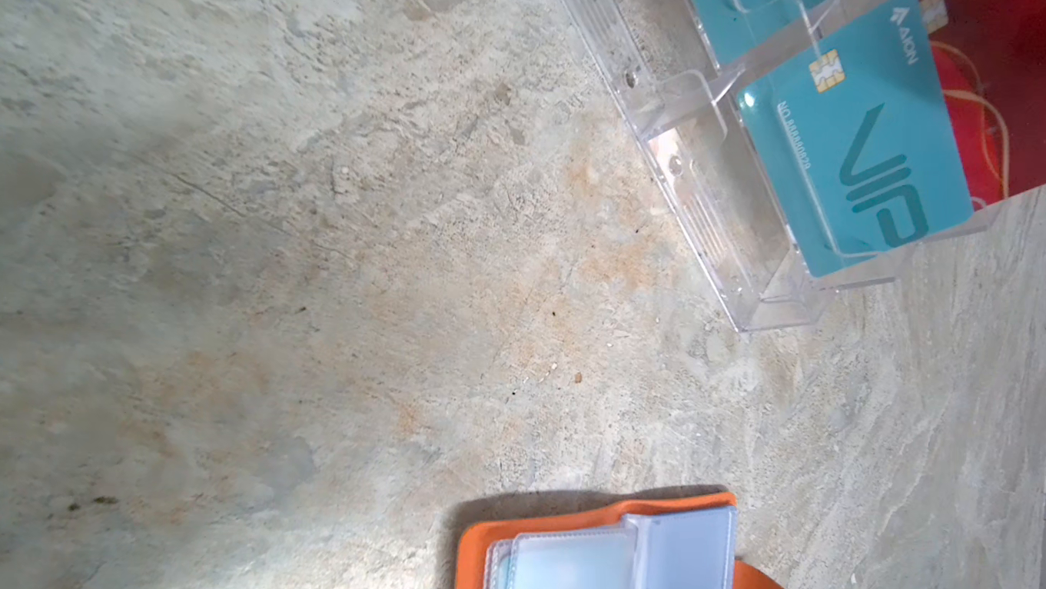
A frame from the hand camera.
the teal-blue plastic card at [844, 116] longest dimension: 8.3 cm
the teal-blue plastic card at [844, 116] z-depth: 18.7 cm
